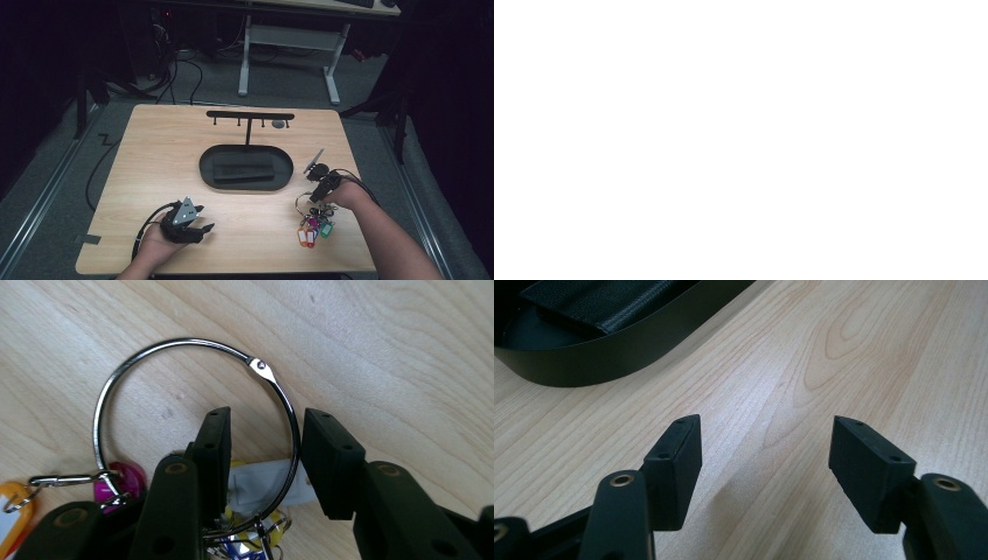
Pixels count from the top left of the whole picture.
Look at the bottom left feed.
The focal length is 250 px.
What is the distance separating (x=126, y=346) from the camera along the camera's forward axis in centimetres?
10.7

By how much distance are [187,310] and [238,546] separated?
0.365 feet

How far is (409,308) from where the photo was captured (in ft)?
0.353

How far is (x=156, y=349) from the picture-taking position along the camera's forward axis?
106mm

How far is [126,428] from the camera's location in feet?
0.375

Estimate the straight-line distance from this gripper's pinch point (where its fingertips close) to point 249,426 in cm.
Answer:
0.9

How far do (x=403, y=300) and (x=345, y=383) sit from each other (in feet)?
0.136

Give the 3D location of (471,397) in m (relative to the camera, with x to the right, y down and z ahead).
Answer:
(0.105, -0.011, 0.118)

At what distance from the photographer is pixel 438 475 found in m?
0.127

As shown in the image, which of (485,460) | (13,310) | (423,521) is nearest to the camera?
(423,521)

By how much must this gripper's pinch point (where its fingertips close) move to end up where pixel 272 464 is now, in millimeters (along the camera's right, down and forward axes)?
(3, 13, 1)

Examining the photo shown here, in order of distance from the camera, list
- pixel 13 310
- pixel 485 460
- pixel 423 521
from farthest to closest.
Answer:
pixel 485 460 > pixel 13 310 > pixel 423 521

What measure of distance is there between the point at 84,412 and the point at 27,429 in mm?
27

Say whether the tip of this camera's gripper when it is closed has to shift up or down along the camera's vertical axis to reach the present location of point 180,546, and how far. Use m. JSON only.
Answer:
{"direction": "down", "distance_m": 0.017}

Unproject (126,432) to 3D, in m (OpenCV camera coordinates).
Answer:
(-0.055, 0.006, 0.115)

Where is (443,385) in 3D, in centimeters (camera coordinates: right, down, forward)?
(9.1, -1.6, 11.6)

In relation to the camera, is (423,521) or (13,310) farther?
(13,310)

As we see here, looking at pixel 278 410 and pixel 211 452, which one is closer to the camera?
pixel 211 452

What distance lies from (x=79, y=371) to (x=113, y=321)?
1.04 inches

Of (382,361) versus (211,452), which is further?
(382,361)

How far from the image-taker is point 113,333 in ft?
0.345

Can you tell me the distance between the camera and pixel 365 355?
11.1 cm

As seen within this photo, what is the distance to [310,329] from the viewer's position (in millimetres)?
108

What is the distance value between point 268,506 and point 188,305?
0.093 metres

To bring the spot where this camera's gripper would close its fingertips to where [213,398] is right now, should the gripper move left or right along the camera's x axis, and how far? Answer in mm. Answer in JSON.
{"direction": "left", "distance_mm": 23}

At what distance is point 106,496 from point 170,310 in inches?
3.40

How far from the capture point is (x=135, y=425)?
0.374 ft
